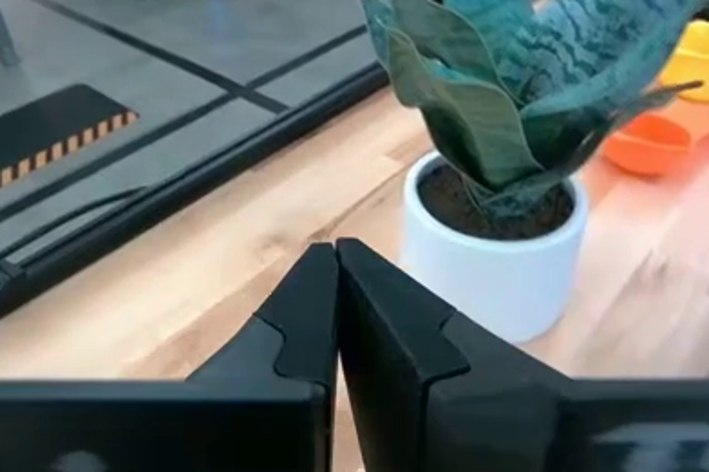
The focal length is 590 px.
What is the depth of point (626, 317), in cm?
33.1
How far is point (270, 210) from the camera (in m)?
0.44
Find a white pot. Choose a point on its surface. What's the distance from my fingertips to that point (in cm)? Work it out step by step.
Where the fingertips would meet: pixel (331, 266), depth ≈ 11.0 cm
White pot: pixel (501, 281), depth ≈ 29.8 cm
Ahead = object depth - fingertip depth = 29.8 - 11.0 = 18.8 cm
Right of the fingertips ≈ 10.4 cm
Down from the fingertips ≈ 4.1 cm
Distance = √(ahead² + right² + down²) = √(18.8² + 10.4² + 4.1²) = 21.9 cm
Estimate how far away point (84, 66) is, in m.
2.63
